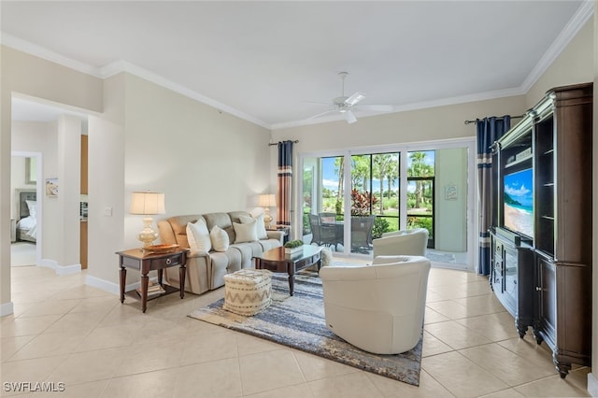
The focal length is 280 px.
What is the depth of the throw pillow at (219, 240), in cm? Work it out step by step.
Edge pixels: (218, 226), (218, 252)
Real span ~ 36.8 cm
Span in pixels = 252 - 226 = 26 px
Depth = focal length * real span / span in pixels = 280 * 36.8 / 26 = 396.3 cm
